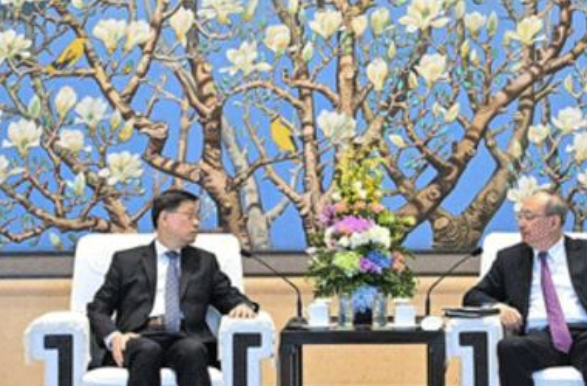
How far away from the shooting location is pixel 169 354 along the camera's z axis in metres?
7.22

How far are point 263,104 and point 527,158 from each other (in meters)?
1.30

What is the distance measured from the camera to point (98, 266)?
25.5ft

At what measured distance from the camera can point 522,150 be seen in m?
9.42

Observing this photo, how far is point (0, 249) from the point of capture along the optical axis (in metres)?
9.49

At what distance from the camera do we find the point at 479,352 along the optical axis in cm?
721

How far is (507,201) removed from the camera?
9453 millimetres

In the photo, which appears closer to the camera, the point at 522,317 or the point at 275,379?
the point at 522,317

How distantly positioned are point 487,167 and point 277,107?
1.06m

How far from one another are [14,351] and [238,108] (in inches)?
62.4

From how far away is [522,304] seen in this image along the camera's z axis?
7.48 meters

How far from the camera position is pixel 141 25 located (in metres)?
9.39

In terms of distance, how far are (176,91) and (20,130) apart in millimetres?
768

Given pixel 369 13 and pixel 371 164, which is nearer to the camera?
pixel 371 164

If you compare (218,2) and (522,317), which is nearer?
(522,317)

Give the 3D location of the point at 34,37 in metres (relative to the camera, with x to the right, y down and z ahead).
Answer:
(-1.24, -0.75, 9.44)

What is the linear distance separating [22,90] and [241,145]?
1086 millimetres

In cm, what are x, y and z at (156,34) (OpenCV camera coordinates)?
(-66, -76, 941)

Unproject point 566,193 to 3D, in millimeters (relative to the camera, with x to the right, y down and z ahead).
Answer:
(1317, 4, 9418)

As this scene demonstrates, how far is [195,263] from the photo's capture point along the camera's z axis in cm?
757

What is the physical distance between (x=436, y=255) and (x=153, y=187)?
1.41 metres
